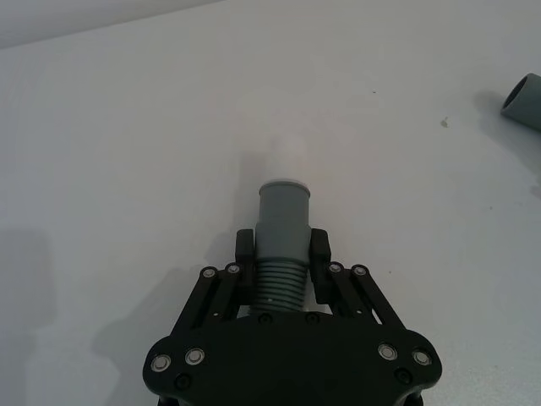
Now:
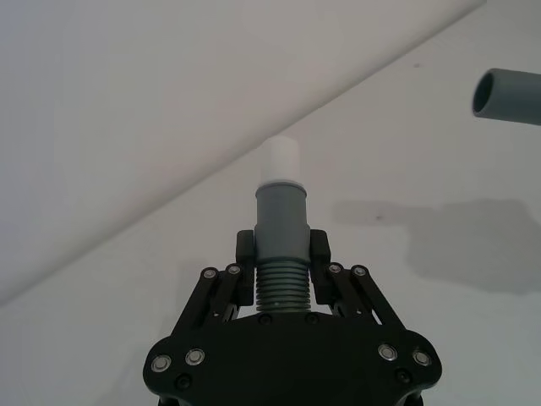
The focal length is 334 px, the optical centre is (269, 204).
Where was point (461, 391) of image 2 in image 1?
[497, 361]
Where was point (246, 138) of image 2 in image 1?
out of view
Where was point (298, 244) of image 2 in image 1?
moved
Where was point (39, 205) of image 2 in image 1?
out of view
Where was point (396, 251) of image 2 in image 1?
[454, 174]
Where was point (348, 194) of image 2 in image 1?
[409, 85]
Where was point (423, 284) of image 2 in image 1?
[477, 223]
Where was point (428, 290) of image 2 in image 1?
[482, 232]
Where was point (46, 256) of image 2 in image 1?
out of view
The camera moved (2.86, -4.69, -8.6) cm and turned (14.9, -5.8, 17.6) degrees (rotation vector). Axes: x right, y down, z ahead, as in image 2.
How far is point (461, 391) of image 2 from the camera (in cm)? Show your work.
Match in image 1: (497, 361)
Lens distortion: small
With the camera's turn undone = (497, 361) rotated by (-14.9, 5.8, -17.6) degrees = (655, 396)
Disparity in x = 655 − 461 = 194 px
Pixels from centre = 655 − 269 = 386 px
Depth = (focal length × move right − pixels from centre × move ahead) / disparity = (334 × 2.86 − 386 × (-8.6)) / 194 = (955.24 − (-3319.6)) / 194 = 4274.84 / 194 = 22.0 cm
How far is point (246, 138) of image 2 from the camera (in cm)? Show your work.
Match in image 1: out of view, so can't triangulate
Depth ≈ 42.2 cm
